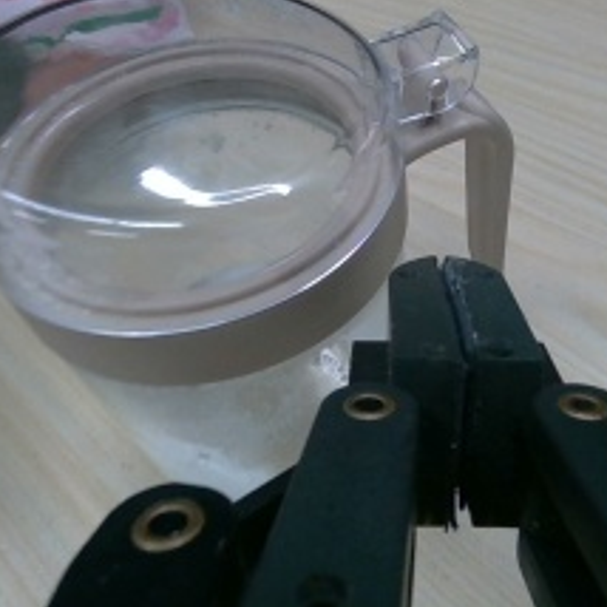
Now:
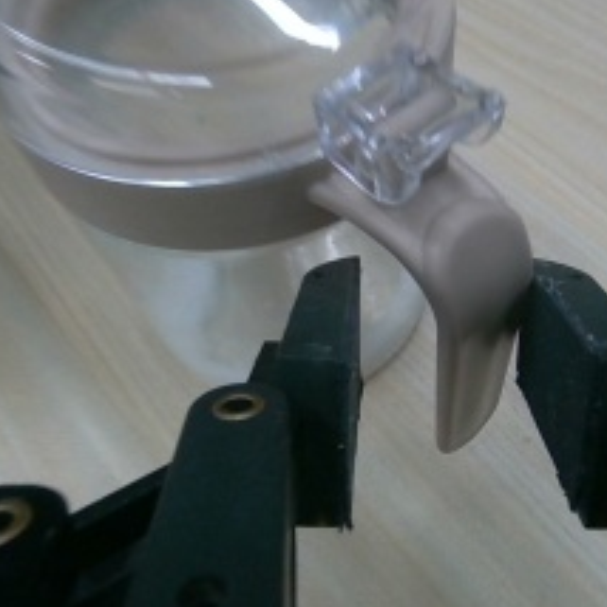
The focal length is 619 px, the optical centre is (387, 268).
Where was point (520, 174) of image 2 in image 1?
hidden
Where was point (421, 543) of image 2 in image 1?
out of view
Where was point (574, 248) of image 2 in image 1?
hidden
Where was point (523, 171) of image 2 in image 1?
hidden
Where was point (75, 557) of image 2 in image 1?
on the gripper
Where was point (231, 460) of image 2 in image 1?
on the gripper
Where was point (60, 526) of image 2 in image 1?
on the gripper
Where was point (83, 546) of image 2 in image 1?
on the gripper
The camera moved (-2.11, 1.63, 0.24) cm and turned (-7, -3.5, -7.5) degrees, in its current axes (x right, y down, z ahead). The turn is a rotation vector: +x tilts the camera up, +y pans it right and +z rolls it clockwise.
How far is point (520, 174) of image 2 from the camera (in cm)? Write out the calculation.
In image 1: hidden, so can't triangulate
Depth by eye ≈ 20.6 cm
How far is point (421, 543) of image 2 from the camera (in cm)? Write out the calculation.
In image 1: out of view, so can't triangulate
Depth by eye ≈ 14.6 cm
